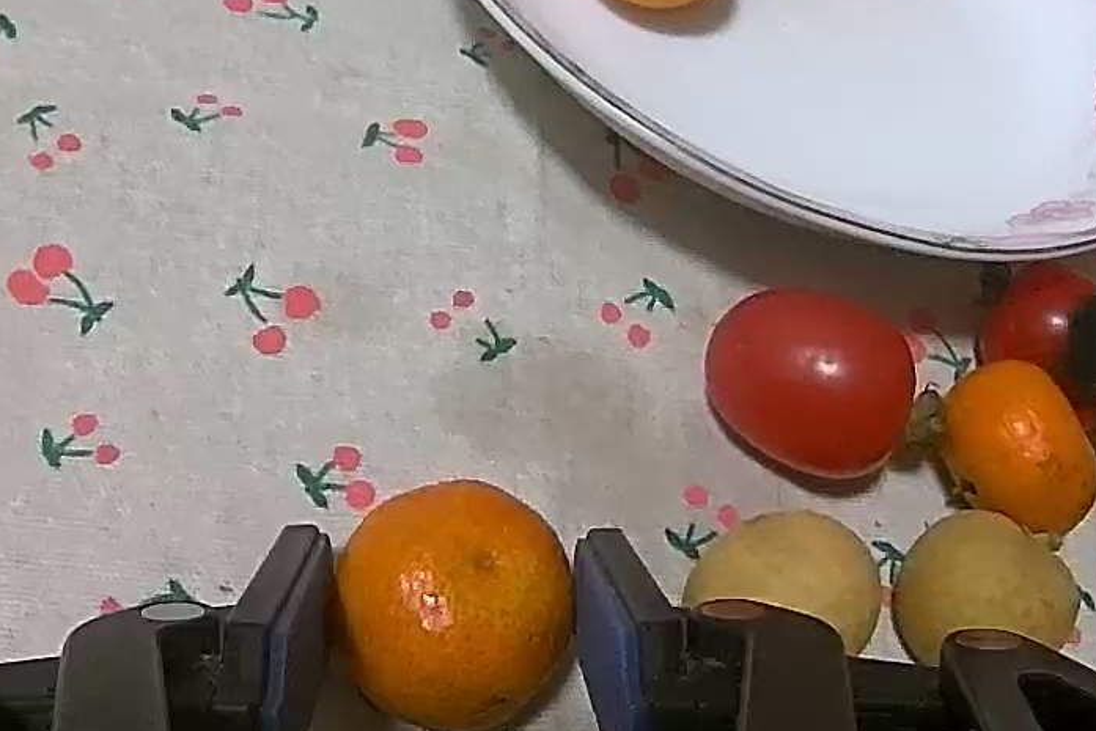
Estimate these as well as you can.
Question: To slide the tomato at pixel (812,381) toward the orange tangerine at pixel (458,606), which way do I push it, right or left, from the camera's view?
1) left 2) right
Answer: 1

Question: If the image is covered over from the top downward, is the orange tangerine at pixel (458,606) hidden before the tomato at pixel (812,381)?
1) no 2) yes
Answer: 1

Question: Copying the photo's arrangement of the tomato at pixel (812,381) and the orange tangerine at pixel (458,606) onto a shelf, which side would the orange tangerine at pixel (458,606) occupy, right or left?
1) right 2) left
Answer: 2

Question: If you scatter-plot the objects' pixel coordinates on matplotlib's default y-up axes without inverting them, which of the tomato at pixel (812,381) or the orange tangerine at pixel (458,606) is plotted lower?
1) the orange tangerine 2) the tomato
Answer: 2

